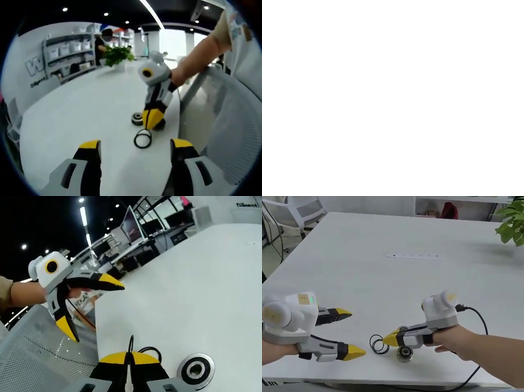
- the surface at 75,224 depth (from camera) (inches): 99
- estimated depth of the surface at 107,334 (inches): 10
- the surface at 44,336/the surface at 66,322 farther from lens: surface at 44,336
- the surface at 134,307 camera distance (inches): 11
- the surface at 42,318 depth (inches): 8
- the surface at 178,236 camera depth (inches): 65
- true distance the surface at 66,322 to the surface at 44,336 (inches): 5
